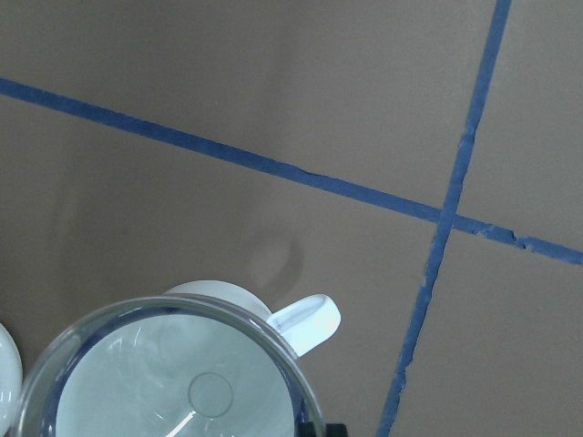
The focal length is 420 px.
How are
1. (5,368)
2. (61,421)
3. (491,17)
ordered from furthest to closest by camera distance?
(491,17), (5,368), (61,421)

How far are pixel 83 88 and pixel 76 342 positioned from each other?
0.159 m

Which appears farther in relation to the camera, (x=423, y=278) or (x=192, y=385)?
(x=423, y=278)

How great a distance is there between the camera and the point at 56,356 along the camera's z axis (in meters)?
0.190

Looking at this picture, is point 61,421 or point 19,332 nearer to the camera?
point 61,421

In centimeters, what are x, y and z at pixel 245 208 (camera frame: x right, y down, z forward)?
(-3.0, -0.8, 27.1)

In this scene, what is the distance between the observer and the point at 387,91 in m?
0.274

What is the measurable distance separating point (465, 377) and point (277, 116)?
0.212 m

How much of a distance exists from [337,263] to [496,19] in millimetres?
192

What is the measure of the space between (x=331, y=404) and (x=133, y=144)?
0.691 ft

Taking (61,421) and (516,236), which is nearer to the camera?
(61,421)

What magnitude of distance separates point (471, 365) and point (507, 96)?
7.11 inches

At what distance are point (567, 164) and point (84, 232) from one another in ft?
1.045

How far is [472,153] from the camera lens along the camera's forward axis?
278 mm

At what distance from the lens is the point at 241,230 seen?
0.890 ft

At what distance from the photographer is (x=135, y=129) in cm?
26.6

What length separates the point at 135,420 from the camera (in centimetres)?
19.6

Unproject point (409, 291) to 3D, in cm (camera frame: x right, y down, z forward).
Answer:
(7.7, 4.7, 27.8)

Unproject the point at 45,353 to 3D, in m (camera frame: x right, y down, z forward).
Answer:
(-0.155, 0.084, 0.266)

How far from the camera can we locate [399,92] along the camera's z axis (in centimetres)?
27.5

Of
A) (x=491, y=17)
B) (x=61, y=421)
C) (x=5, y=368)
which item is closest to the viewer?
(x=61, y=421)

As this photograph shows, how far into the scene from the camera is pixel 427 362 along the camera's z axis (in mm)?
280

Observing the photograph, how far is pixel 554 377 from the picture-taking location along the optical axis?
28.6 cm
